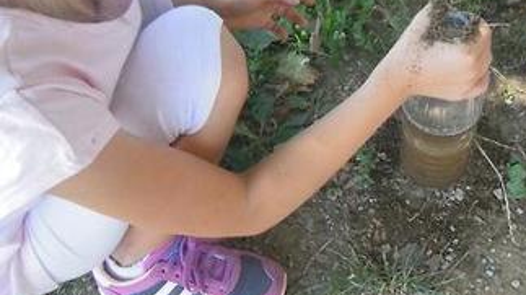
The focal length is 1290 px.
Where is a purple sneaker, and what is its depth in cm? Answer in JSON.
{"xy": [199, 286], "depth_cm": 138.9}
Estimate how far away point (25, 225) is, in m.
1.26
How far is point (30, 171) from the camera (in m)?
1.08
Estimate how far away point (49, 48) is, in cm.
112.4
